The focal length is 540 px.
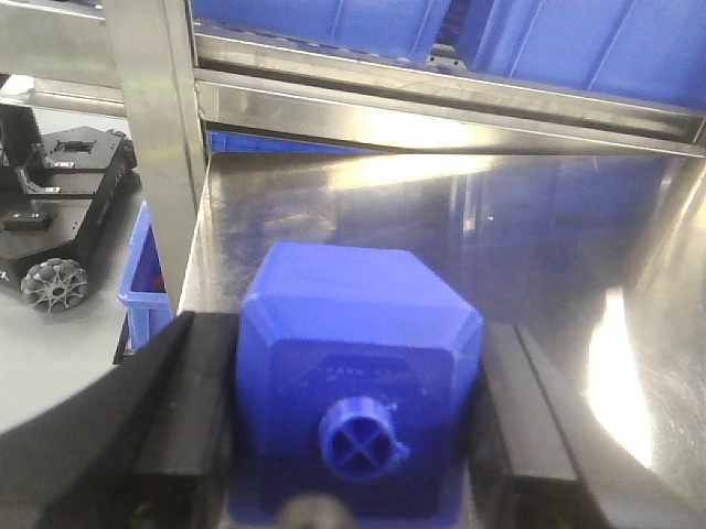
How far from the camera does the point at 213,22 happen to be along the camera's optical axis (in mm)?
559

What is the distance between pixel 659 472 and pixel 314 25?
50.0 cm

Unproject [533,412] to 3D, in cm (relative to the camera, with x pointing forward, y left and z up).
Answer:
(8.0, -2.8, -2.6)

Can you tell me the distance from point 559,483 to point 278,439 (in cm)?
4.1

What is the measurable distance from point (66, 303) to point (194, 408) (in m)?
1.36

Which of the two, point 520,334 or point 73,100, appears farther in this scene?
point 73,100

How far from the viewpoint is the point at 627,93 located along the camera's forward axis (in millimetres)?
633

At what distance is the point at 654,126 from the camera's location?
0.63 m

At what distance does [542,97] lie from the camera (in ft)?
1.95

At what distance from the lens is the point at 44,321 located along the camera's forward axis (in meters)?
1.27

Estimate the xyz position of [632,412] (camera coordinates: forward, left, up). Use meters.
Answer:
(0.332, -0.177, -0.105)

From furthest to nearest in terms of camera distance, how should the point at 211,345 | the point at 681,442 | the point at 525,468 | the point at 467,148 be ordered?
the point at 467,148, the point at 681,442, the point at 211,345, the point at 525,468

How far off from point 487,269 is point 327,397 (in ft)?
1.19

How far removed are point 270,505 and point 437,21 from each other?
610 millimetres

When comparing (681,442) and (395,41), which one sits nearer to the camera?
(681,442)

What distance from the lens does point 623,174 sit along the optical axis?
56.2 centimetres

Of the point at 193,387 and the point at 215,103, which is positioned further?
the point at 215,103

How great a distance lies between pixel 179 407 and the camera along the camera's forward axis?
0.08 m

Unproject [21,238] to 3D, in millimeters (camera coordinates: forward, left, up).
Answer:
(1253, 728, 1)

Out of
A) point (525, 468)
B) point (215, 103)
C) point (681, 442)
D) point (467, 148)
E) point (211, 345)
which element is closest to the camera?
point (525, 468)

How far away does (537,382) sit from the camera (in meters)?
0.09

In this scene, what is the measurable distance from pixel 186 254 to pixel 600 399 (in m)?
0.44

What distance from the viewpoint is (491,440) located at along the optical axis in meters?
0.08
